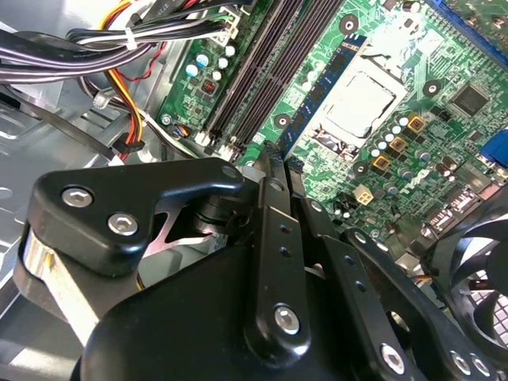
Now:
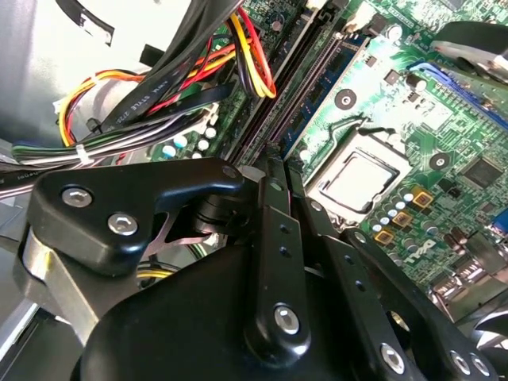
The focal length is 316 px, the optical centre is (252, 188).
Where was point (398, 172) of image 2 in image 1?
[394, 97]
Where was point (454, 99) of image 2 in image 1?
[445, 26]
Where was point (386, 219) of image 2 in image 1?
[384, 143]
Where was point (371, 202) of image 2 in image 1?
[370, 127]
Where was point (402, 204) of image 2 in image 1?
[398, 128]
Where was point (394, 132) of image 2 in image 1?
[391, 57]
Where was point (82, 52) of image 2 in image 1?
out of view
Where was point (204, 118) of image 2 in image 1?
[226, 30]
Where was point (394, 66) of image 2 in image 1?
out of view
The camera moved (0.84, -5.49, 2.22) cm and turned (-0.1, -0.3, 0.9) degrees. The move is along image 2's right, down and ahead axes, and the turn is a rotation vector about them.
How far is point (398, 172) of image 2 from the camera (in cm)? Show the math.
Match in image 1: (394, 97)
Lens distortion: small
Without the rotation = (394, 97) rotated by (0.1, 0.3, -0.9) degrees = (395, 94)
Shift in y = 94 − 172 = -78 px
Pixels from centre = 94 − 188 = -94 px
Depth = (focal length × move down − pixels from centre × move ahead) / shift = (316 × (-5.49) − (-94) × 2.22) / (-78) = (-1734.84 − (-208.68)) / (-78) = -1526.16 / (-78) = 19.6 cm
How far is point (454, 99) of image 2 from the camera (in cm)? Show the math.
Match in image 1: (445, 26)
Lens distortion: small
Without the rotation = (445, 26) rotated by (0.1, 0.3, -0.9) degrees = (445, 22)
Shift in y = 22 − 99 = -77 px
Pixels from centre = 22 − 188 = -166 px
Depth = (focal length × move down − pixels from centre × move ahead) / shift = (316 × (-5.49) − (-166) × 2.22) / (-77) = (-1734.84 − (-368.52)) / (-77) = -1366.32 / (-77) = 17.7 cm
